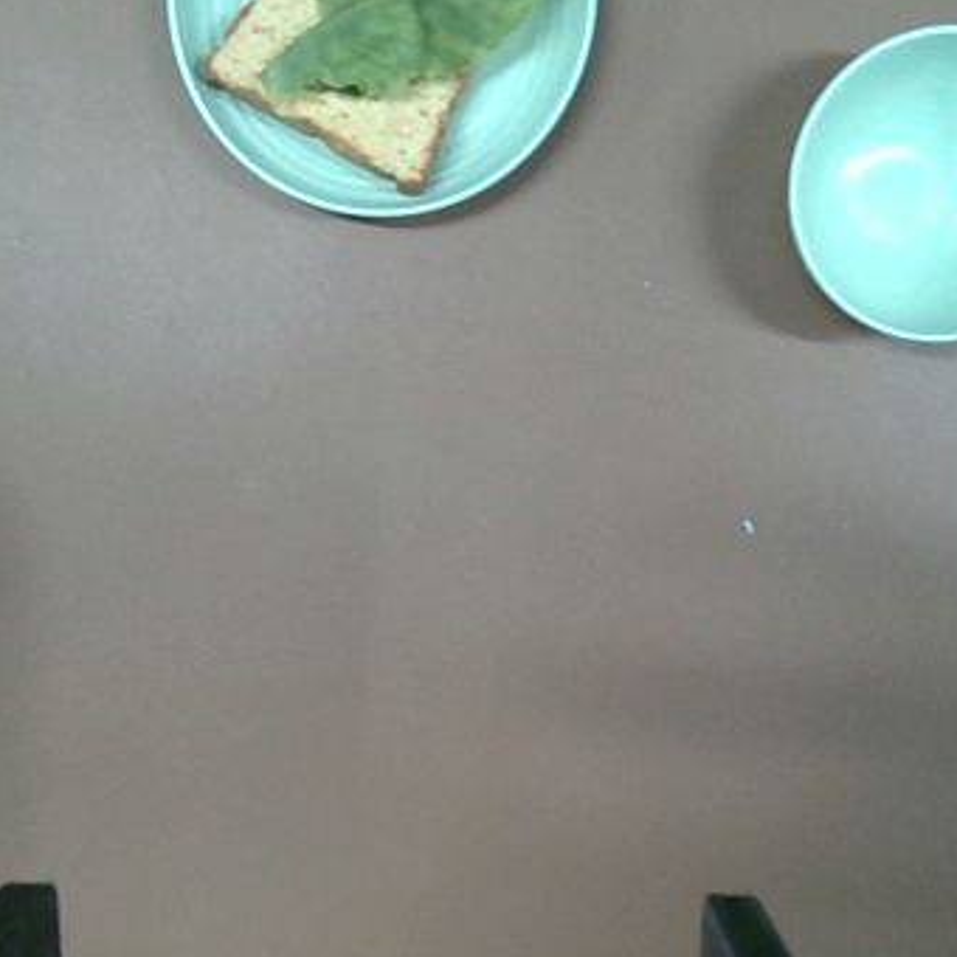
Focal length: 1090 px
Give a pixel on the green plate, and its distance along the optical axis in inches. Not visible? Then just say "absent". (516,122), 20.6 in
